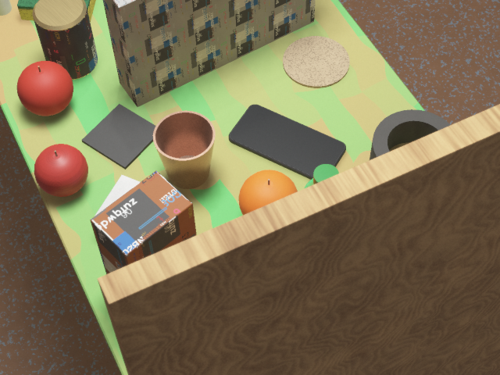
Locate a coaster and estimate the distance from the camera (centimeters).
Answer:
(316,62), 133.9 centimeters

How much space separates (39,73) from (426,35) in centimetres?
150.0

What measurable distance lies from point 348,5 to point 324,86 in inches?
52.23

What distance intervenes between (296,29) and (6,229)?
3.569 ft

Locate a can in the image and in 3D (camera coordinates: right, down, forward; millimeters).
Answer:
(66,35), at (-249, -207, 1253)

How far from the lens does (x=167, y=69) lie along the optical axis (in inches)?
50.32

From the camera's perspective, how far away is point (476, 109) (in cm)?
236.4

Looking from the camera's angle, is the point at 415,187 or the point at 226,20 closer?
the point at 415,187

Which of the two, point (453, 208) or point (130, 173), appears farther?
point (130, 173)

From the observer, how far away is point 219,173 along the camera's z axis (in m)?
1.237

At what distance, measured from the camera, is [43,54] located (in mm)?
1361

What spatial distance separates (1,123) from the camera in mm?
2363

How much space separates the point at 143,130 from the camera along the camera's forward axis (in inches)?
50.08

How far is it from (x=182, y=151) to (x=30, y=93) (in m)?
0.221

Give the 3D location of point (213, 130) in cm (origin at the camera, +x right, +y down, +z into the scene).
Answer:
(-4.6, -7.3, 117.4)

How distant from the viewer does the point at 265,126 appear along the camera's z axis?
1.270 metres

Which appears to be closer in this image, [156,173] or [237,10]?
[156,173]

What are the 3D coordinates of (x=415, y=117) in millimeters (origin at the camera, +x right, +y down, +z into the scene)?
(220, -93, 1224)

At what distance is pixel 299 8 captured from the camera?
1345mm
